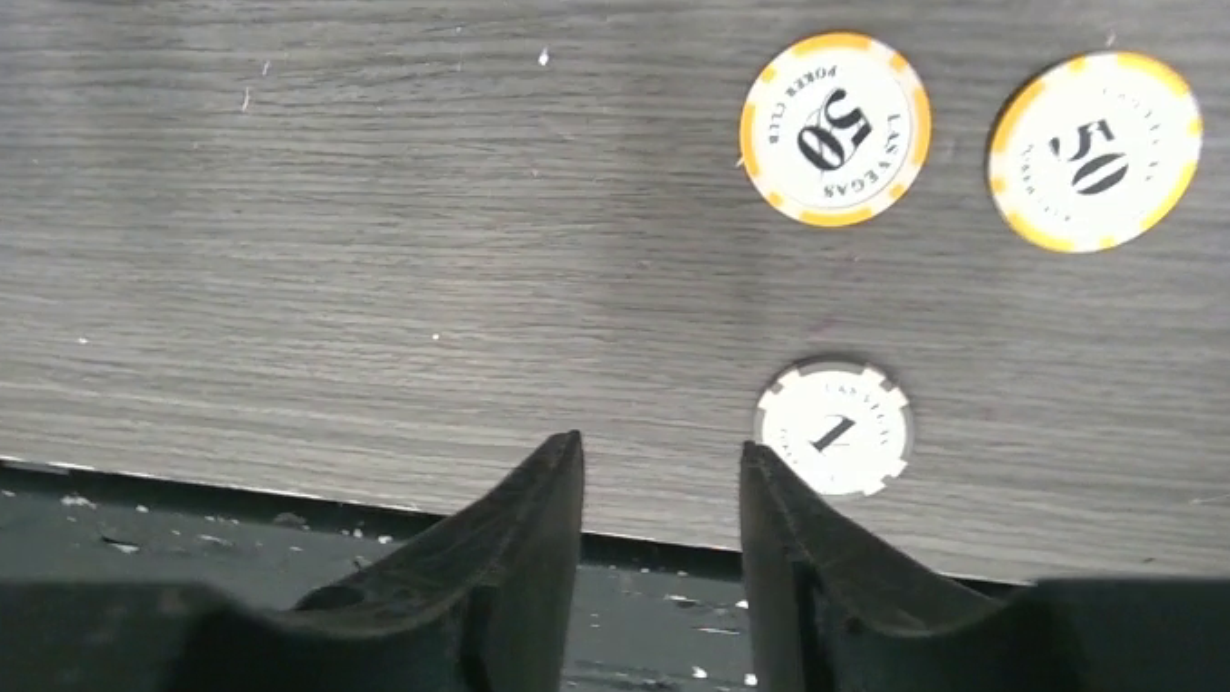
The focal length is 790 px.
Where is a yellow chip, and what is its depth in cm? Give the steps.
Pixel: (836, 107)
Edges: (792, 216), (878, 42)
Size in pixels = √((878 − 792)² + (216 − 42)²) = 194 px
True size ≈ 3.9 cm
Distance from the camera = focal length × true size ÷ size in pixels = 790 × 3.9 ÷ 194 = 15.9 cm
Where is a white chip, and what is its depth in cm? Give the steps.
Pixel: (1098, 133)
Edges: (1053, 67), (1137, 234)
Size in pixels = √((1137 − 1053)² + (234 − 67)²) = 187 px
True size ≈ 3.9 cm
Distance from the camera = focal length × true size ÷ size in pixels = 790 × 3.9 ÷ 187 = 16.5 cm
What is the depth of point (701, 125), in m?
0.174
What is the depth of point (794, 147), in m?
0.170
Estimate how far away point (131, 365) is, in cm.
23.2
